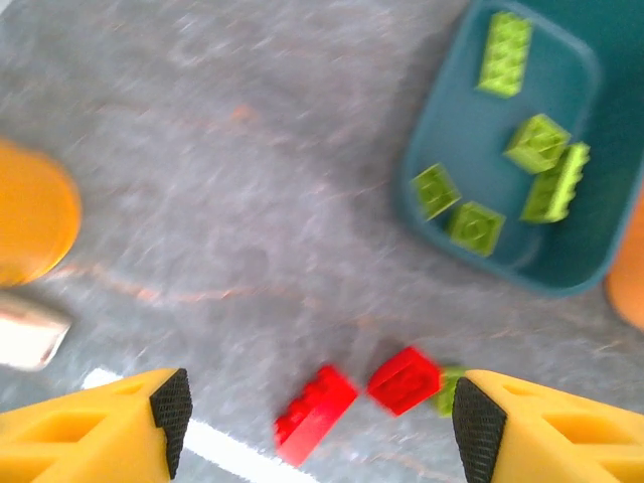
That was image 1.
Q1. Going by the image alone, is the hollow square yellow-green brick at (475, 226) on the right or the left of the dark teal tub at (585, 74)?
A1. left

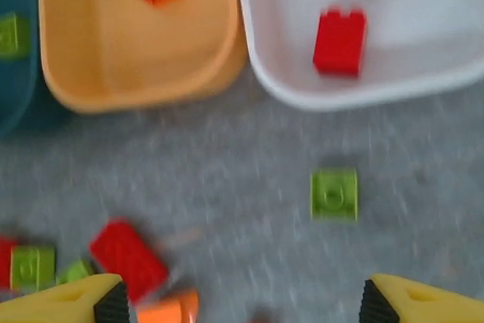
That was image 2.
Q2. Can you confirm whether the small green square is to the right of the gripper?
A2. Yes.

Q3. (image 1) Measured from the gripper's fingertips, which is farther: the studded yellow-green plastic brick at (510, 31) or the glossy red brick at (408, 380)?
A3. studded yellow-green plastic brick

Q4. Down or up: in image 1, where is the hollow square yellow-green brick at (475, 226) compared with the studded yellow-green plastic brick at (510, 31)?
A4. down

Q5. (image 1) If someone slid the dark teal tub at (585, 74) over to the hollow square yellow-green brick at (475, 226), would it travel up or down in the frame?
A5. down

